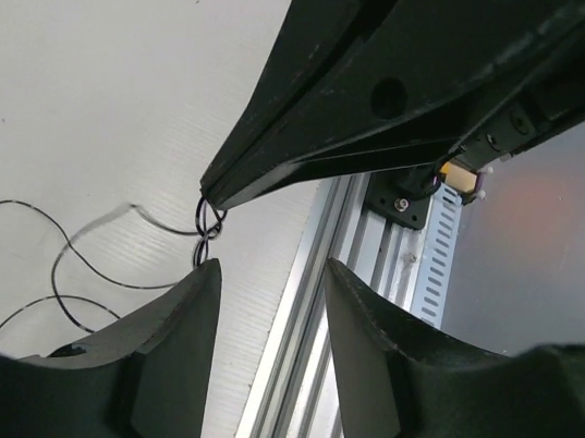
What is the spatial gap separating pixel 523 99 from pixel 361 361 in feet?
0.218

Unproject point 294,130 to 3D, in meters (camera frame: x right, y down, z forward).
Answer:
(0.000, -0.023, 0.109)

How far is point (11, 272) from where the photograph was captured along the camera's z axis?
0.956ft

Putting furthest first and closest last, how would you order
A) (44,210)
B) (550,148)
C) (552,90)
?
(550,148)
(44,210)
(552,90)

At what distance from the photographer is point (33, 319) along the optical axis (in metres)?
0.289

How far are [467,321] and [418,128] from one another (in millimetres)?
388

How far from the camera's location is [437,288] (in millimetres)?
442

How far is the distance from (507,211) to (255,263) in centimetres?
32.4

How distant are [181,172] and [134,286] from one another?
10.3cm

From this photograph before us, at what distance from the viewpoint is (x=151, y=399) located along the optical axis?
7.0 cm

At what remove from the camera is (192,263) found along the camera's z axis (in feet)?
1.131

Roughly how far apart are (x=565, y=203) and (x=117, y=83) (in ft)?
1.811

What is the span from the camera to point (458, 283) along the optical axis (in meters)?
0.454

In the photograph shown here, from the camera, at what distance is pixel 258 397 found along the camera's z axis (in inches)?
13.35

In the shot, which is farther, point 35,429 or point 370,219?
point 370,219

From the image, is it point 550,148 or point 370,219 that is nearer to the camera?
point 370,219

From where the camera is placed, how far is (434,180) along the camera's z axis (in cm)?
46.3

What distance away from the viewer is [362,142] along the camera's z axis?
0.115m

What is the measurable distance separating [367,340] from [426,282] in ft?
1.236

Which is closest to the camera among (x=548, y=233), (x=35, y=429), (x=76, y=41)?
(x=35, y=429)

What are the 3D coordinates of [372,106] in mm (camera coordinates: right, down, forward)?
(17, -24, 92)

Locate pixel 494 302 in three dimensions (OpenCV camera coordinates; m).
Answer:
(0.218, 0.090, 0.469)

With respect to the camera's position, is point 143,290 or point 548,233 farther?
point 548,233
